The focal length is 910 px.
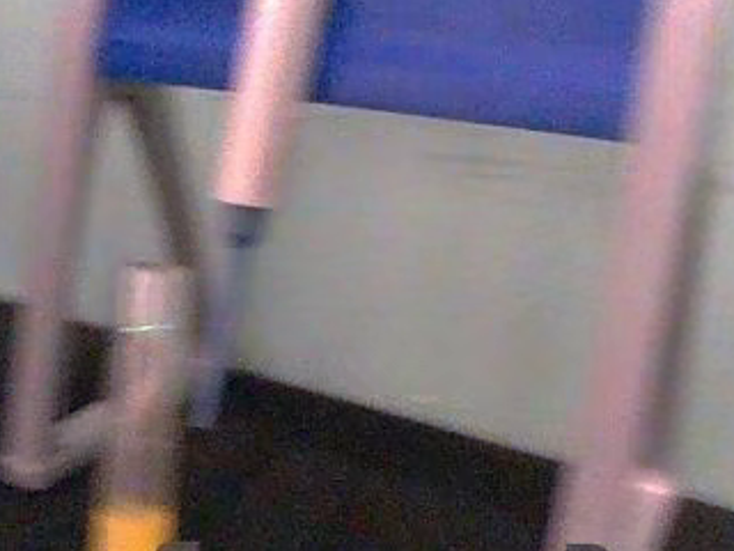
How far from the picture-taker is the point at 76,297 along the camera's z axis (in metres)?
0.66

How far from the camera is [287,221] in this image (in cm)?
55.2

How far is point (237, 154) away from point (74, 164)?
0.379 feet

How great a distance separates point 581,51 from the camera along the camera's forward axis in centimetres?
32.4

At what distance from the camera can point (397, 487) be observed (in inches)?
18.69

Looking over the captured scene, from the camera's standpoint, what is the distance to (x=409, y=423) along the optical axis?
0.54 meters

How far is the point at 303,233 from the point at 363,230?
1.61 inches

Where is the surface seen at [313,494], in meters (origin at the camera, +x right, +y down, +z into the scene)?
(-0.028, 0.113, 0.464)

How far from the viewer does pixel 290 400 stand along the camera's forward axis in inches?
22.00

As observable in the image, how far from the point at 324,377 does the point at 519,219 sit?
168mm

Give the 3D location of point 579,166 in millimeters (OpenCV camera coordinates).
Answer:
(108, -55, 463)

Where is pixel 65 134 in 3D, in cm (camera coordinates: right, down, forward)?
(-14.5, -6.8, 43.0)

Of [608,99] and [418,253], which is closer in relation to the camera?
[608,99]

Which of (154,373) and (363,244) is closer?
(154,373)

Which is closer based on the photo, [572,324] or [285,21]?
[285,21]

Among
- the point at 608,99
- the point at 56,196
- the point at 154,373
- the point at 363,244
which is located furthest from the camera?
the point at 363,244

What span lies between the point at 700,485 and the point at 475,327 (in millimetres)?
144

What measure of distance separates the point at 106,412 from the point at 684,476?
1.061 feet

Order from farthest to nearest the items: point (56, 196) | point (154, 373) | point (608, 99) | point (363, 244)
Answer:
point (363, 244) > point (56, 196) > point (608, 99) > point (154, 373)

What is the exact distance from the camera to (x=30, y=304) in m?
0.44

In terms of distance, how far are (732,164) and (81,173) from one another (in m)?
0.31

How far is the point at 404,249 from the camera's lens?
1.710ft

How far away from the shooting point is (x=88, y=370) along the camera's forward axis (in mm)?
582
